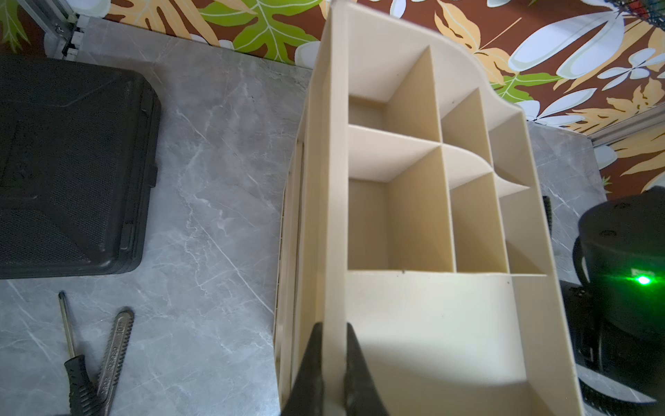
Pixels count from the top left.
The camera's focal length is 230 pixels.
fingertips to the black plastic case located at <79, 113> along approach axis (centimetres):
21.7
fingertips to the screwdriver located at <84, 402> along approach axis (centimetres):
6.8
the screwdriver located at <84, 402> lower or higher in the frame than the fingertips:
lower
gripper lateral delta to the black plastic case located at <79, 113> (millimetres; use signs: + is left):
284
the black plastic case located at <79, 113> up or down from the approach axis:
up
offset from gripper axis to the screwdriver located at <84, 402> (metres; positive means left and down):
0.256, 0.191
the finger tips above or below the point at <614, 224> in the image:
below
